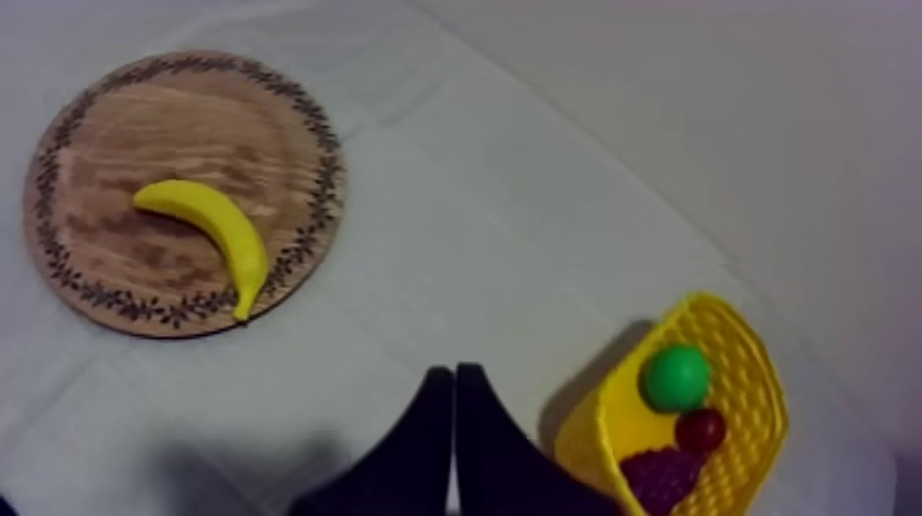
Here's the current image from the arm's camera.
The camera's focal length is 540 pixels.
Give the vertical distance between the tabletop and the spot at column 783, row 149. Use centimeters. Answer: 15.6 centimeters
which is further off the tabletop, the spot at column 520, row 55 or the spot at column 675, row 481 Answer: the spot at column 675, row 481
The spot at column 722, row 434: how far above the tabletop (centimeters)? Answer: 4.1 centimeters
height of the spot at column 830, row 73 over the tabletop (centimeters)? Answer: 25.6 centimeters
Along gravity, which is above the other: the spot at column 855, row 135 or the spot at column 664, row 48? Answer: the spot at column 855, row 135
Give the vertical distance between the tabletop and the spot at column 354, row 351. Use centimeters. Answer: 0.0 centimeters
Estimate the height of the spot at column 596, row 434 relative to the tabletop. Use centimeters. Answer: 9.4 centimeters
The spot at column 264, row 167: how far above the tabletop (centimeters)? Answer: 0.0 centimeters
